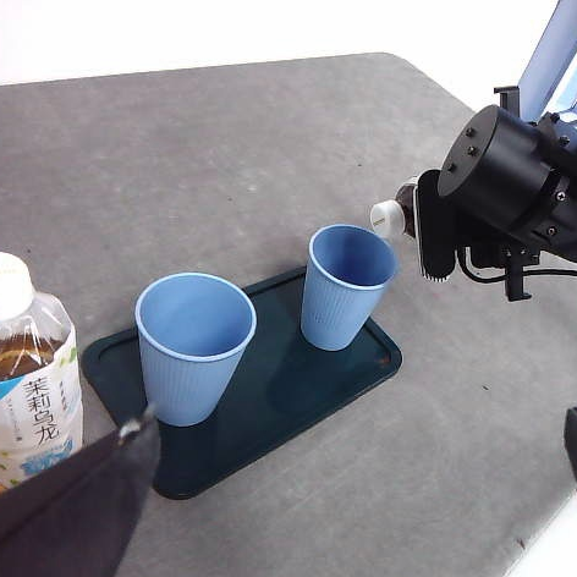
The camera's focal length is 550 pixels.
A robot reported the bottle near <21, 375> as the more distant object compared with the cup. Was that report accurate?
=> no
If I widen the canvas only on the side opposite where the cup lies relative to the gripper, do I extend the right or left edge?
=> right
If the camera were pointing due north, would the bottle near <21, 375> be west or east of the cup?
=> west
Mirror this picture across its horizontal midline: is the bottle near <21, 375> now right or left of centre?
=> left
